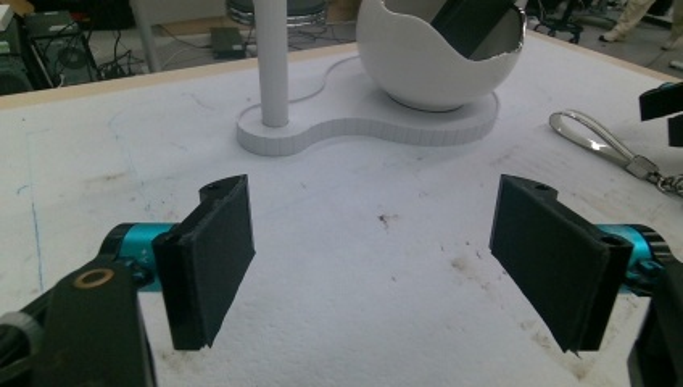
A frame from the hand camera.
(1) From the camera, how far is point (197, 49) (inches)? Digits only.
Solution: 80.5
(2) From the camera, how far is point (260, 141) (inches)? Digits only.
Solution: 9.9
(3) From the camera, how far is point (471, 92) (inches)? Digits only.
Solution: 10.6
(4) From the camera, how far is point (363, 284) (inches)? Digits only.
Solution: 7.1
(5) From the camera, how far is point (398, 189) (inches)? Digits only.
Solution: 9.4
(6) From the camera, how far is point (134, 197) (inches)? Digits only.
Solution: 8.4
